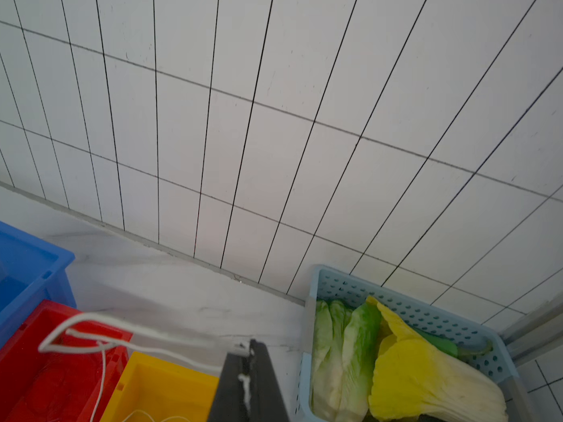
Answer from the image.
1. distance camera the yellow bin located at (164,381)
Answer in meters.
about 0.298 m
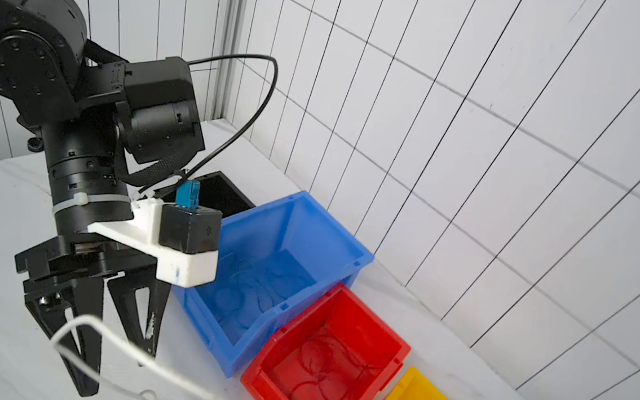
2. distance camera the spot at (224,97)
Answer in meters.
about 0.953 m
